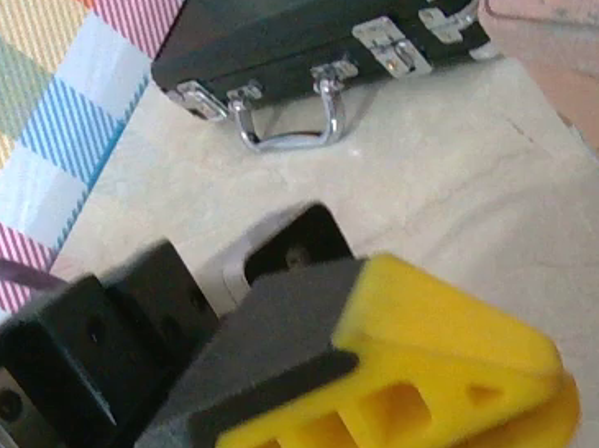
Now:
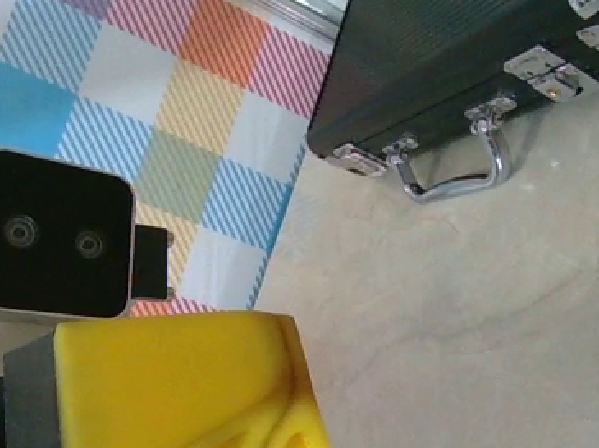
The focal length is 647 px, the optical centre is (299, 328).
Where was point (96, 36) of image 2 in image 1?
out of view
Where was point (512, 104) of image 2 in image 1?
[354, 70]
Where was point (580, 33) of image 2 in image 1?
[421, 13]
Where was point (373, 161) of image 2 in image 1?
[215, 104]
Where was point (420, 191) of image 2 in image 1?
[257, 140]
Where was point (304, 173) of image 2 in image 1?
[140, 109]
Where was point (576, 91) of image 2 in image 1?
[410, 69]
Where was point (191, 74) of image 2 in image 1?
out of view
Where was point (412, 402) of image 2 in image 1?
hidden
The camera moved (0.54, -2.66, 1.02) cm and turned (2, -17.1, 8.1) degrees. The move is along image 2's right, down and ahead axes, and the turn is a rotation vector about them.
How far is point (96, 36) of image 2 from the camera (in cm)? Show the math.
Same point in image 1: out of view, so can't triangulate
Depth by eye ≈ 71.5 cm
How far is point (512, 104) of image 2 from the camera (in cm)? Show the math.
Same point in image 1: (354, 70)
Lens distortion: small
With the camera's turn undone = (354, 70) rotated by (-2, 17.1, -8.1) degrees = (518, 61)
Shift in y = 61 - 104 = -43 px
Pixels from centre = 61 - 328 = -267 px
Depth = (focal length × move down - pixels from centre × move ahead) / shift = (647 × (-2.66) - (-267) × 1.02) / (-43) = (-1721.02 - (-272.34)) / (-43) = -1448.68 / (-43) = 33.7 cm
